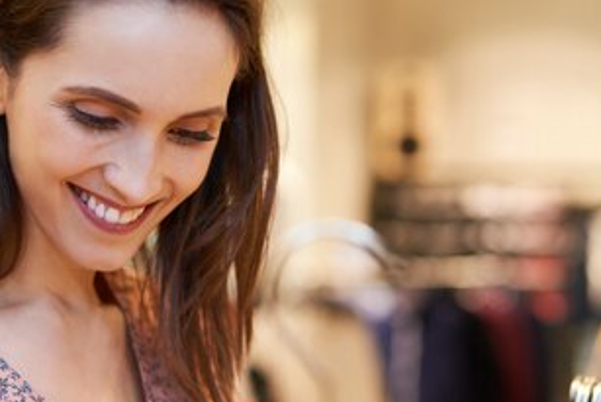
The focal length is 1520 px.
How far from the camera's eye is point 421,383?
5799mm

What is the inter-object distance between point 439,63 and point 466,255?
1984 millimetres

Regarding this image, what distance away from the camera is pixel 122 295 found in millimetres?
1617

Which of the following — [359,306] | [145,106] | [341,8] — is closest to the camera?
[145,106]

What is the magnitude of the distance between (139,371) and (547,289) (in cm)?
545

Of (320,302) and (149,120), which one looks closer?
(149,120)

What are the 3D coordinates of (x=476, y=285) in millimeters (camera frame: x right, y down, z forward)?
(770, 368, 6634)

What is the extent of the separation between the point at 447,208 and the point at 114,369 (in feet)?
20.0

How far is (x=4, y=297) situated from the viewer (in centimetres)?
144

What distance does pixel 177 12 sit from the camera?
4.39 feet

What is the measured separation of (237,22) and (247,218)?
264 millimetres

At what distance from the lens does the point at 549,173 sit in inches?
326

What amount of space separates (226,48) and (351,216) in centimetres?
685

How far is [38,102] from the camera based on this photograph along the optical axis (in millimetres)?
1332

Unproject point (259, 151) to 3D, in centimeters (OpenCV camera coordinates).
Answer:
(-4, -5, 159)

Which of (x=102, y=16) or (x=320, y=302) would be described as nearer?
(x=102, y=16)

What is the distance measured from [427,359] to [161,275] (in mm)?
4271

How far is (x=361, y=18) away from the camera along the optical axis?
28.0 ft

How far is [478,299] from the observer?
6253 millimetres

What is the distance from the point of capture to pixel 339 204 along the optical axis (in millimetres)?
8112

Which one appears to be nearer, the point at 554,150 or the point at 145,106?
the point at 145,106

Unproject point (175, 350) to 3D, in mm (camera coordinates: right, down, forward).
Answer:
(-130, 154, 1567)

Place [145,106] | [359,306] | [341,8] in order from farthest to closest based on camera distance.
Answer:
1. [341,8]
2. [359,306]
3. [145,106]
